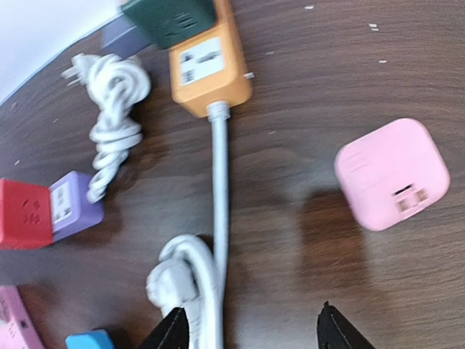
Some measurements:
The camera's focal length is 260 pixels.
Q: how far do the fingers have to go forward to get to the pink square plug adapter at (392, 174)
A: Something like 67 millimeters.
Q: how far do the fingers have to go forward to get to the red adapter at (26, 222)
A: Something like 86 millimeters.
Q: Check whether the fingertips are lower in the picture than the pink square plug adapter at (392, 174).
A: Yes.
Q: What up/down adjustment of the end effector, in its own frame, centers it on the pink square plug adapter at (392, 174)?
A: Shift 36 millimeters up.
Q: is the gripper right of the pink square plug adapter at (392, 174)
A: No
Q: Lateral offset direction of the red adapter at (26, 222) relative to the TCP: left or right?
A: Left, I think.
